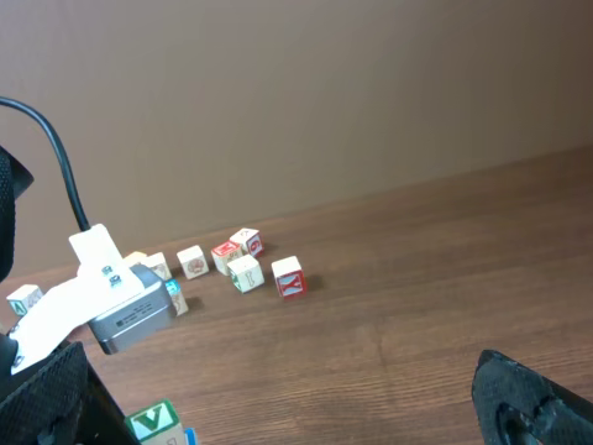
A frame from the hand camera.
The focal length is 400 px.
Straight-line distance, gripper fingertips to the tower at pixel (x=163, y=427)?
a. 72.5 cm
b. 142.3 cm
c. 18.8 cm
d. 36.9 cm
c
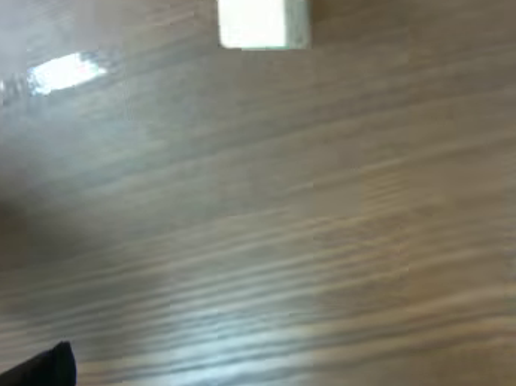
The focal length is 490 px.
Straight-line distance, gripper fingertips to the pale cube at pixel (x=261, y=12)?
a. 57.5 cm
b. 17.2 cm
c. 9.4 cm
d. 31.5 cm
b
